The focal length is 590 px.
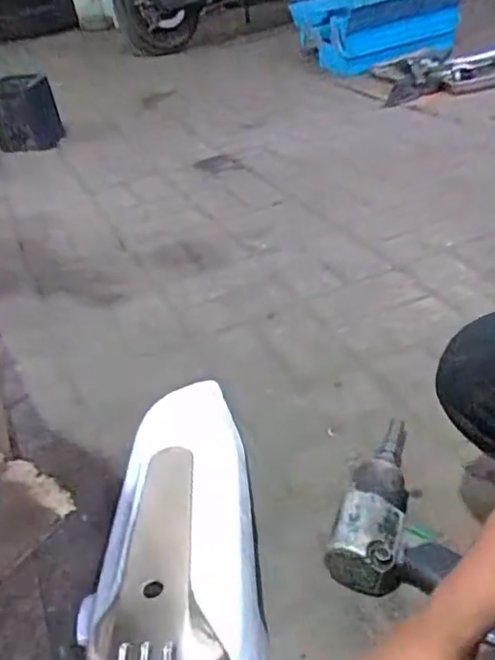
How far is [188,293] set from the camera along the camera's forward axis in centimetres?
115.0

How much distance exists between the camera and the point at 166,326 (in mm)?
1037

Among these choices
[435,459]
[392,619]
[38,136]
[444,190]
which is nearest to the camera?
[392,619]

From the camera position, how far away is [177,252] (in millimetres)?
1305

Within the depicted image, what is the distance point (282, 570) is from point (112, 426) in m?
0.337

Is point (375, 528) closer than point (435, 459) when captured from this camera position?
Yes

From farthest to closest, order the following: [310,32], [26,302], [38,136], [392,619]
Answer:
[310,32] > [38,136] > [26,302] > [392,619]

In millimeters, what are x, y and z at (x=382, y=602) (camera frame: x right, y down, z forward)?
(144, 289, 602)

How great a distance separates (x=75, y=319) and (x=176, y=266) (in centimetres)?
24.7

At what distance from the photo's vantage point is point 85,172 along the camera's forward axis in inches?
62.16

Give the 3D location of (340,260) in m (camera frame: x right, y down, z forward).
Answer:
(0.187, -0.136, 1.196)

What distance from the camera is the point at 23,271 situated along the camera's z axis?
49.46 inches

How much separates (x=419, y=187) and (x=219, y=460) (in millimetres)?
922

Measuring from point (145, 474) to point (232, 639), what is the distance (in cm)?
22.0

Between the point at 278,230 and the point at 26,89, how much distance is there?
1.034 metres

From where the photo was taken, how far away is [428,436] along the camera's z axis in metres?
0.795

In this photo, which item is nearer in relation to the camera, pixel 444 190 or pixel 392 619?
pixel 392 619

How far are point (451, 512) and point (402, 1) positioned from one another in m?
2.236

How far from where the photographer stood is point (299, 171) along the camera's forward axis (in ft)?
5.268

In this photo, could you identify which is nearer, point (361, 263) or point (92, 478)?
point (92, 478)

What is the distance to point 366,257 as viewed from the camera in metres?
1.204

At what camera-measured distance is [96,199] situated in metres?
1.470

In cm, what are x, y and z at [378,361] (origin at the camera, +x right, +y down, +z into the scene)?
(20.5, 5.1, 92.2)
